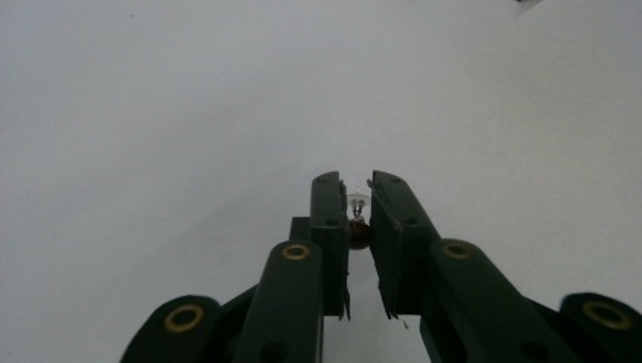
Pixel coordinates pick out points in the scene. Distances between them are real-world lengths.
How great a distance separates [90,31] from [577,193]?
27.6 centimetres

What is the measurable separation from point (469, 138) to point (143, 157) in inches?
6.29

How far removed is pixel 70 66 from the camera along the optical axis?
0.180 m

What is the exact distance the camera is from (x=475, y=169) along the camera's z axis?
159 mm

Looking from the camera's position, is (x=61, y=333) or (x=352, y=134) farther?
(x=352, y=134)

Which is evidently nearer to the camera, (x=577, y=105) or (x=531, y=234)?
(x=531, y=234)

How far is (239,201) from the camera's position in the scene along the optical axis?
14.8 cm

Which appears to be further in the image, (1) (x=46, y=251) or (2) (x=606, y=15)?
(2) (x=606, y=15)

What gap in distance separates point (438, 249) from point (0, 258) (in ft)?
0.557

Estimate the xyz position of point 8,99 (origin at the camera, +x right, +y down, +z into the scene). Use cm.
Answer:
(-16.1, -4.2, 16.9)

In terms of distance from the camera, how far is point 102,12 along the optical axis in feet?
0.652

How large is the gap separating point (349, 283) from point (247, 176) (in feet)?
0.217

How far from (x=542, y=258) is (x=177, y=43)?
217 millimetres

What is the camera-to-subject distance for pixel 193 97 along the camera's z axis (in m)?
0.173

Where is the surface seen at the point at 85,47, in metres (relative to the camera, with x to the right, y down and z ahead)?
(-0.134, -0.076, 0.186)

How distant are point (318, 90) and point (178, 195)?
0.088 m

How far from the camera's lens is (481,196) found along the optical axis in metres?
0.153

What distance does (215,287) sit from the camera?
0.431 ft

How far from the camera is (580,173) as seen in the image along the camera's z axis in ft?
0.523

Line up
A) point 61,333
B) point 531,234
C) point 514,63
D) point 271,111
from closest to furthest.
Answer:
point 61,333, point 531,234, point 271,111, point 514,63

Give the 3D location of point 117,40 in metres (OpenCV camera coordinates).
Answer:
(-0.118, -0.082, 0.190)

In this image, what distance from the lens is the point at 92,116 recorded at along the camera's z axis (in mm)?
166

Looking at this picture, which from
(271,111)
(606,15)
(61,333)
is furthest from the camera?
(606,15)
